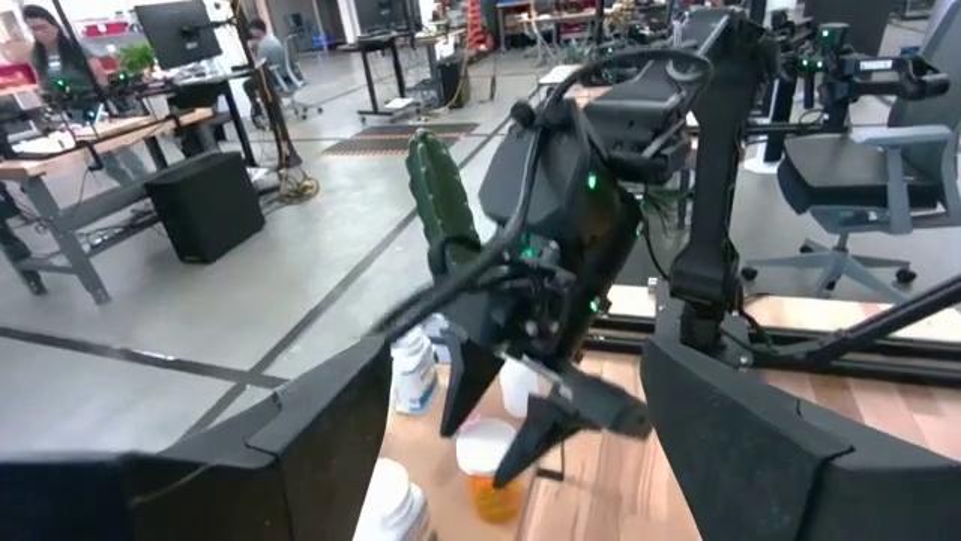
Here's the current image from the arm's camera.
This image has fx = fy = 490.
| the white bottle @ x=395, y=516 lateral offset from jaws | 6.3 centimeters left |
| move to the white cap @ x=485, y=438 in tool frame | 0.9 centimeters left, 17.6 centimeters down, 19.5 centimeters forward |
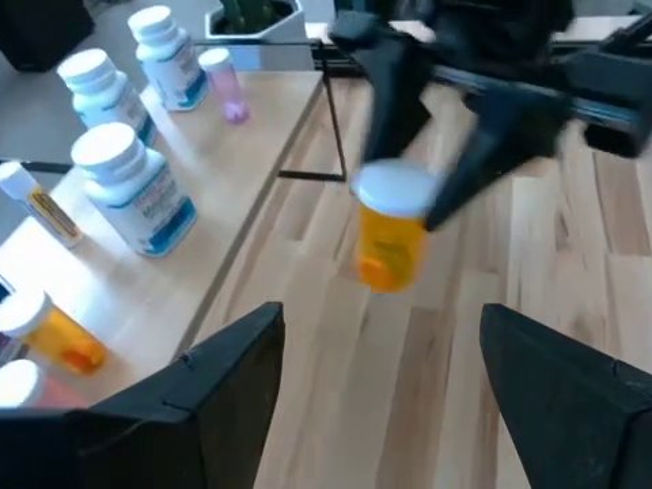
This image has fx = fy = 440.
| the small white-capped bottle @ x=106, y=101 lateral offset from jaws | 21.5 centimeters left |
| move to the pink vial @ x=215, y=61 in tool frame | 12.6 centimeters left, 7.7 centimeters up, 30.3 centimeters forward |
